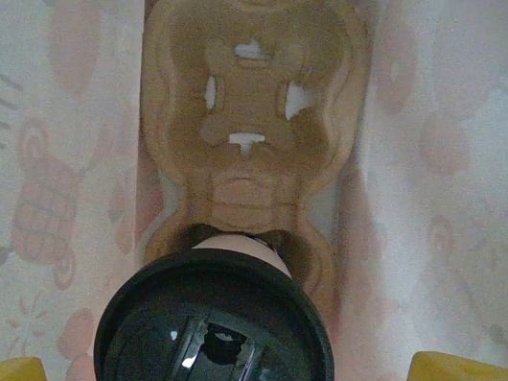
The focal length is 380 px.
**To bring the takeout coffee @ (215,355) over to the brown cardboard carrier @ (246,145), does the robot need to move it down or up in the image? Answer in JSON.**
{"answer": "up"}

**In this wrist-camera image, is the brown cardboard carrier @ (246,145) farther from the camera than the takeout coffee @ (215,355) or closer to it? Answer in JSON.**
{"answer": "farther"}

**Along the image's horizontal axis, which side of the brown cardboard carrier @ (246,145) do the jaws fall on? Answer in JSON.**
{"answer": "left"}

